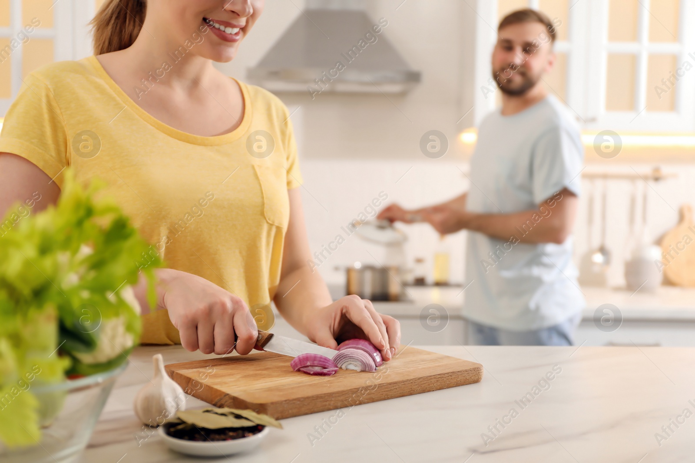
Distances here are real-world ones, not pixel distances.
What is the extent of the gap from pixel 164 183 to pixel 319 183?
1.76 m

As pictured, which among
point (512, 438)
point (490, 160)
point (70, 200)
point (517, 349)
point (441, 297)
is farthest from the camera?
point (441, 297)

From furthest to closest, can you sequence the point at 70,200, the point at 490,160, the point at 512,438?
the point at 490,160 > the point at 512,438 > the point at 70,200

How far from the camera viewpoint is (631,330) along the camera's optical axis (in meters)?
2.08

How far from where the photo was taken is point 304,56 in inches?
95.3

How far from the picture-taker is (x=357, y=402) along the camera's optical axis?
650 millimetres

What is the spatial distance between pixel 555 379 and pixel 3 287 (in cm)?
66

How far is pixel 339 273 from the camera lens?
265cm

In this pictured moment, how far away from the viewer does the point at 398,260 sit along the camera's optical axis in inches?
99.5

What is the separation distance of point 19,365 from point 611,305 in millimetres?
2131

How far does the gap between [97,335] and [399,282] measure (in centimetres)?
193

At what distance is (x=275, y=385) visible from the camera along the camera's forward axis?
2.18 feet

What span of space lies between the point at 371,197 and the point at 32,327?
233 cm

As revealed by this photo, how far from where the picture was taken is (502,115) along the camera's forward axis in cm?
194

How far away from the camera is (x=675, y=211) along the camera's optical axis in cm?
265

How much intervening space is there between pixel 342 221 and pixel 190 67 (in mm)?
1671

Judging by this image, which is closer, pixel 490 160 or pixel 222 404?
pixel 222 404

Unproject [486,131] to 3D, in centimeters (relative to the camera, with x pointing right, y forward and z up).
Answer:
(48, 197, 34)

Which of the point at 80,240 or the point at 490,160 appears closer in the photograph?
the point at 80,240

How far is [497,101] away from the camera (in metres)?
2.27

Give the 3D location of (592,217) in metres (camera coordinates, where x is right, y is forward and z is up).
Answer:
(1.13, 2.66, 0.07)

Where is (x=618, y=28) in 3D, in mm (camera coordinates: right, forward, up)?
(1106, 2348, 829)

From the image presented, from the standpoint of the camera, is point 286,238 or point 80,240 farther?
point 286,238
